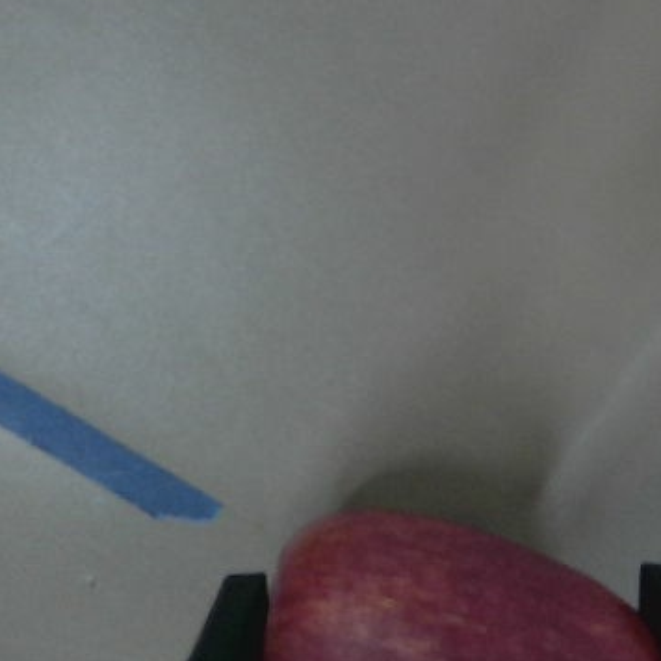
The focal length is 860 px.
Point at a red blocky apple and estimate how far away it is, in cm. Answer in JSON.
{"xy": [416, 630], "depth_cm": 12.9}
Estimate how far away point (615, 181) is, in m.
0.16
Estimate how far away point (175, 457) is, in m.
0.17
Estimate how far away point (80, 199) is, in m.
0.16
